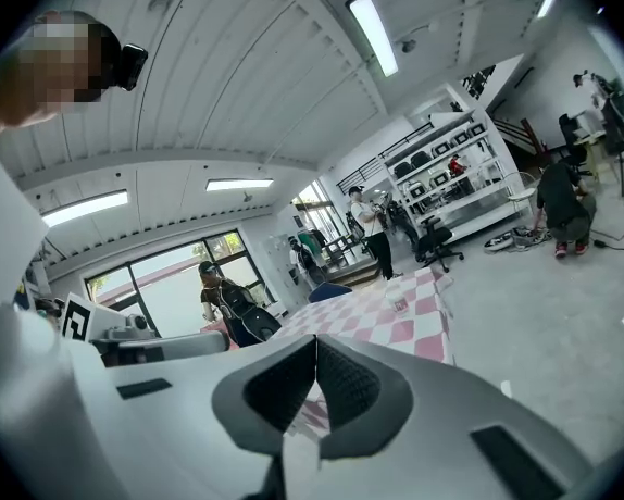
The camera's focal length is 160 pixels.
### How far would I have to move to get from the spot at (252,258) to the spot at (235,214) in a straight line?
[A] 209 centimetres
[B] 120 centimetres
[B] 120 centimetres

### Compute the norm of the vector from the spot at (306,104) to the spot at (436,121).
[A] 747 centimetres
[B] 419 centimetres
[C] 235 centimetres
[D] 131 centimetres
[A] 747 centimetres

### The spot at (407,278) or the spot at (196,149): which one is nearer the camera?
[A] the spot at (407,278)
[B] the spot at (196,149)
[A] the spot at (407,278)

